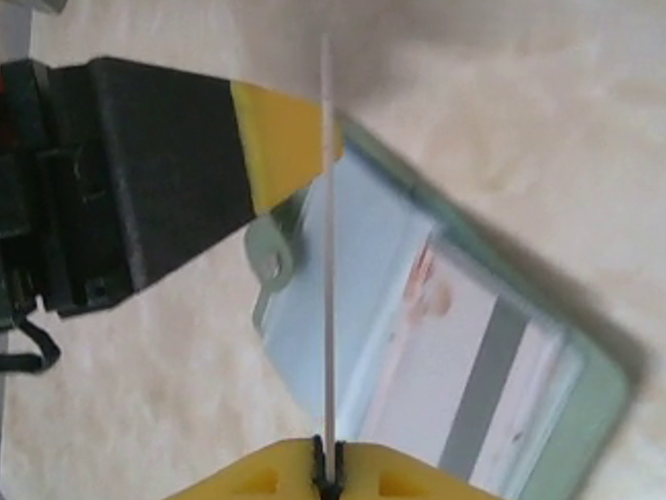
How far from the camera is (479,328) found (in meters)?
0.249

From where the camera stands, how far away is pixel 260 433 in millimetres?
368

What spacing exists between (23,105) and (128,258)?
48 millimetres

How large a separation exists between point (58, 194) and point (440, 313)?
12.5 centimetres

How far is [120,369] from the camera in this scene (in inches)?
19.27

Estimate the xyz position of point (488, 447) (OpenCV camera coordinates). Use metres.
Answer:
(0.047, 0.059, 0.249)

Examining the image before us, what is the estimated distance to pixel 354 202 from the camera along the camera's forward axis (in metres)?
0.301

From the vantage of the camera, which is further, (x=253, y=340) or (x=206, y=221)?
(x=253, y=340)

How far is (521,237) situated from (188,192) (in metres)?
0.104

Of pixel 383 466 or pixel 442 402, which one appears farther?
pixel 442 402

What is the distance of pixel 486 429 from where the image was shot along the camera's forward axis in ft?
0.820

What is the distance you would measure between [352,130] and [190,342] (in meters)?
0.164

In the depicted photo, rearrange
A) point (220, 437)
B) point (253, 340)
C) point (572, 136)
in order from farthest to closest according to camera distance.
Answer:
point (220, 437) → point (253, 340) → point (572, 136)

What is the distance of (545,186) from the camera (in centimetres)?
23.8

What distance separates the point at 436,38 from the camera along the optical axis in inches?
10.65

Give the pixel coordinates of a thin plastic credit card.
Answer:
(325, 266)

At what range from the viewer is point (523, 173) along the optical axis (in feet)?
0.803

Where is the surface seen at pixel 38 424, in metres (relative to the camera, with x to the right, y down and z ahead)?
(-0.220, 0.130, 0.612)
